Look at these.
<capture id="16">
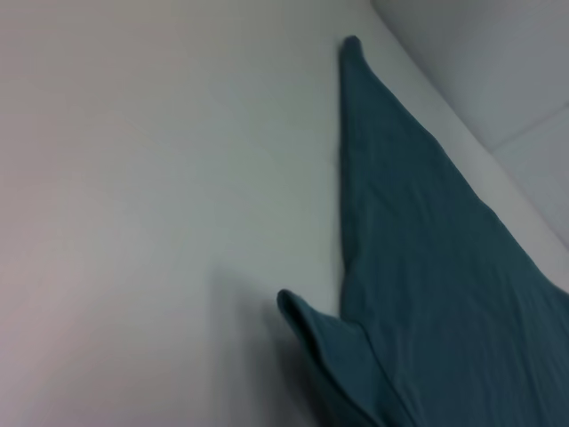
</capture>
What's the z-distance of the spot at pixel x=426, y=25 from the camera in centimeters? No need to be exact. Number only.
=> 88
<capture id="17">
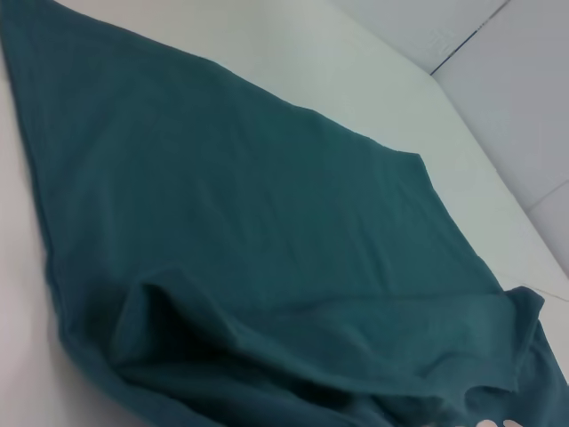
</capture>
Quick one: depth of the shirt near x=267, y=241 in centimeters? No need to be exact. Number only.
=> 38
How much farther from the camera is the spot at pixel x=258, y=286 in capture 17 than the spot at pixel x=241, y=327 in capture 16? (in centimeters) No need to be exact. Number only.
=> 12
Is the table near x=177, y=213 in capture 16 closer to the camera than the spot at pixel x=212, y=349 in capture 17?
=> yes
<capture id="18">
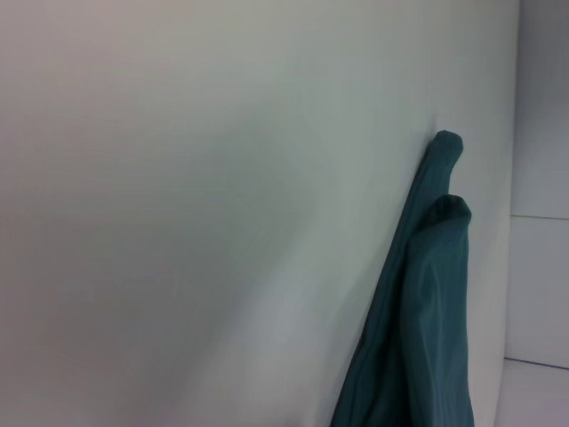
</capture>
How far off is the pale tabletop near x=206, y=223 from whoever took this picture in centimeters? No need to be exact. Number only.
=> 12
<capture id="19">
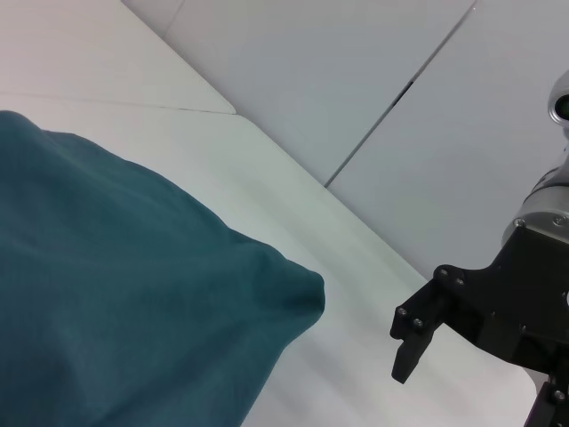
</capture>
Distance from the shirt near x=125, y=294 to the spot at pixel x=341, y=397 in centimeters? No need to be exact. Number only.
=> 22
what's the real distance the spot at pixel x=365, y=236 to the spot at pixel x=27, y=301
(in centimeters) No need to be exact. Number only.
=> 59
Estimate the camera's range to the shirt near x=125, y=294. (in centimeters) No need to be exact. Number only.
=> 27
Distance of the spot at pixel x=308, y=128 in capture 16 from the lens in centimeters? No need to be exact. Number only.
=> 40
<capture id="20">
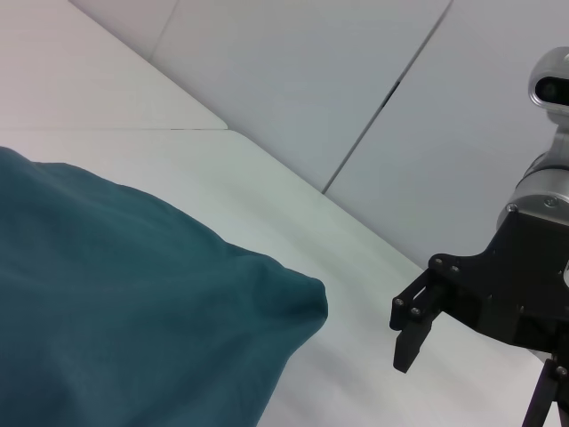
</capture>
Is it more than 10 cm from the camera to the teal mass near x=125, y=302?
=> yes
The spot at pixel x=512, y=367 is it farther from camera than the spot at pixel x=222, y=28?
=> no
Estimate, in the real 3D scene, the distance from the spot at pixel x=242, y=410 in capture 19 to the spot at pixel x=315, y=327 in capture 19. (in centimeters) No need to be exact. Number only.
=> 22
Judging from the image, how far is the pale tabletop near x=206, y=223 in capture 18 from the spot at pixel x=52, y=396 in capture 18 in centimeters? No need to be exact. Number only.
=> 5
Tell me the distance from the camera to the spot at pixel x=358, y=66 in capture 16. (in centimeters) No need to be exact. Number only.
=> 57
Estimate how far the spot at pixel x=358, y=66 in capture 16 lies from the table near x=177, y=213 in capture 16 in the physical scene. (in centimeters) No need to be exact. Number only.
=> 40
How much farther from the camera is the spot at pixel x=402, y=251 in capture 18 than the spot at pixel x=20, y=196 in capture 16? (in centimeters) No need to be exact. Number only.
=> 10
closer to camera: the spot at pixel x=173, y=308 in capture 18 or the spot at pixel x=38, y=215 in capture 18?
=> spot at pixel x=38, y=215 in capture 18
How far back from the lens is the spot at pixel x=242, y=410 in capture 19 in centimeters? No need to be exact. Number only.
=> 27
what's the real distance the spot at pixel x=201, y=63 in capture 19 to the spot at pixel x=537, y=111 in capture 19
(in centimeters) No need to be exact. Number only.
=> 52
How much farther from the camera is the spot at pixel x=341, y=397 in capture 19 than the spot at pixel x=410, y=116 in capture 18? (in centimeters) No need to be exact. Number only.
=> 14
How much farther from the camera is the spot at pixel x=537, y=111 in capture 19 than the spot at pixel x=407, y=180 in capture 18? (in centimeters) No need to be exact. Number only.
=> 44
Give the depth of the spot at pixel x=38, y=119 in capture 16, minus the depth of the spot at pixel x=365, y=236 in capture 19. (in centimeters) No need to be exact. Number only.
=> -58
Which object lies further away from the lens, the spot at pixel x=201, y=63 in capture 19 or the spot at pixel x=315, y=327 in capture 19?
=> spot at pixel x=201, y=63 in capture 19
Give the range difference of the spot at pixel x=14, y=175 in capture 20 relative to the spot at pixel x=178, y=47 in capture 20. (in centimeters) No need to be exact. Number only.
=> -58
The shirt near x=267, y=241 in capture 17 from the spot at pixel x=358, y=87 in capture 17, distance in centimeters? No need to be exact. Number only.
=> 45
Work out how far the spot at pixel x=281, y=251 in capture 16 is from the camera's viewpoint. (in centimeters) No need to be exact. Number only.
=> 28
